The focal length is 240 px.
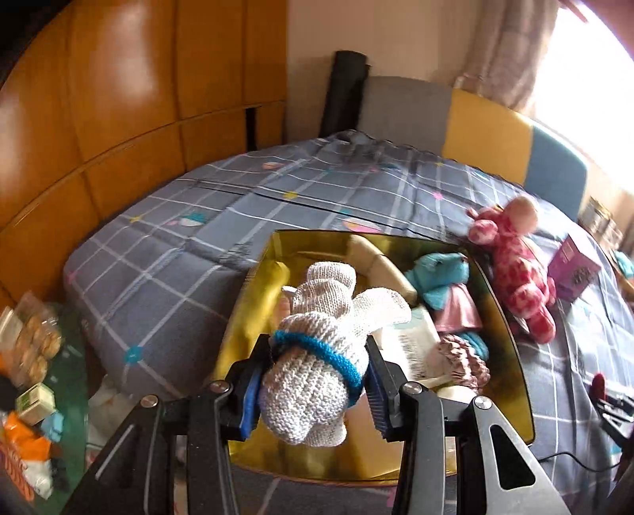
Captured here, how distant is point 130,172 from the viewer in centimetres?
53.7

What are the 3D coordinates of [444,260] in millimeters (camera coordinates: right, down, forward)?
(149, -18, 252)

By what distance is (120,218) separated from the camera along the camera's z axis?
0.452m

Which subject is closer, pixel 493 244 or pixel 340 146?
pixel 493 244

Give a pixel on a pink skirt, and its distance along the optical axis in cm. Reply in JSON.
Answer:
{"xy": [457, 311], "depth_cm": 22.8}

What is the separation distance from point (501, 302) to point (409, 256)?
0.158m

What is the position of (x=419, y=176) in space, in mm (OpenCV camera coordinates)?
(299, -285, 611)

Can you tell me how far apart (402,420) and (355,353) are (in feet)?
0.112

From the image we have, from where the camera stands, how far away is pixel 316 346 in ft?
0.301

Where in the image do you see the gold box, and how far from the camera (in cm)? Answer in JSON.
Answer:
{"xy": [503, 329], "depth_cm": 19.9}

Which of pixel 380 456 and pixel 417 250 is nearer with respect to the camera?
pixel 380 456

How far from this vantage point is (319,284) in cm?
12.6

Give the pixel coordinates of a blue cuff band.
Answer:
[317,349]

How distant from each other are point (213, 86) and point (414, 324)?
1024mm

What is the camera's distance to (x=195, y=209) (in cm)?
46.1

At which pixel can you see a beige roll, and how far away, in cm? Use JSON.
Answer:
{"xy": [377, 261], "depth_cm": 27.6}

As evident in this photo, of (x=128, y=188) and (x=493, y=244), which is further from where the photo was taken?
(x=128, y=188)

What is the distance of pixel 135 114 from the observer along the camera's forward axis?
1.485 feet

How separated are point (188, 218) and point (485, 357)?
0.530m

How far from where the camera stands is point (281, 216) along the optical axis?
1.420 ft

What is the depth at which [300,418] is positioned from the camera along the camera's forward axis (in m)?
0.078
